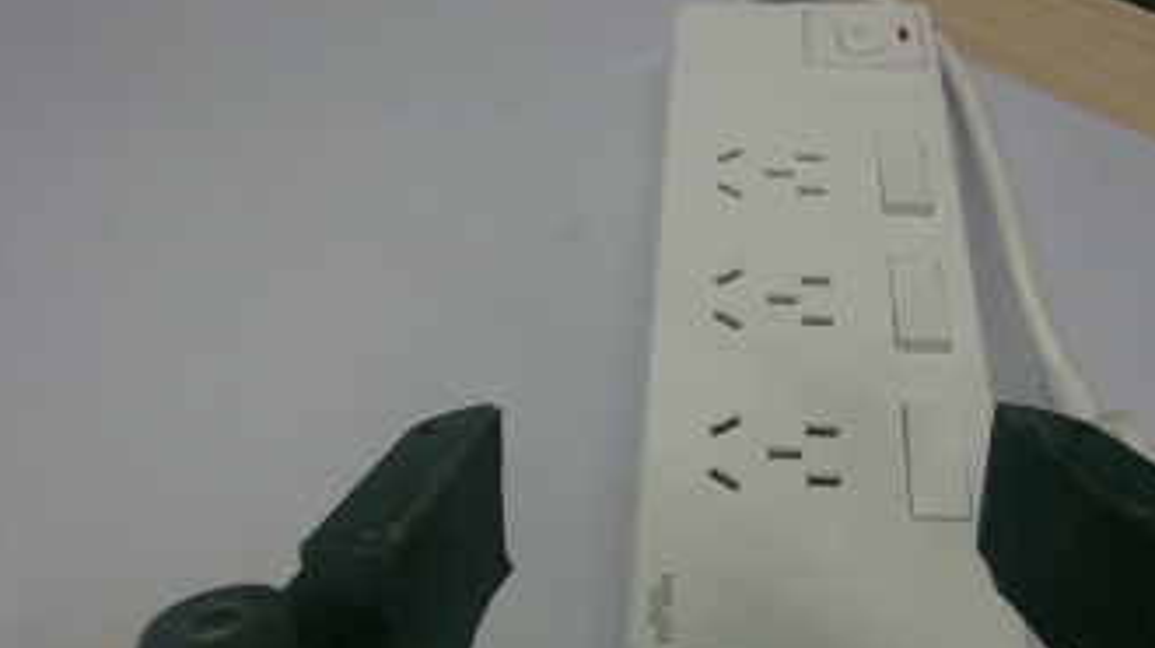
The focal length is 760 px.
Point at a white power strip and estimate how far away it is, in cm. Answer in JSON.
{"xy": [813, 576], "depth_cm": 16.8}
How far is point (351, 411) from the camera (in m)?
0.217
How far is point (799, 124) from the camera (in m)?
0.230
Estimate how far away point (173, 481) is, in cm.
20.9
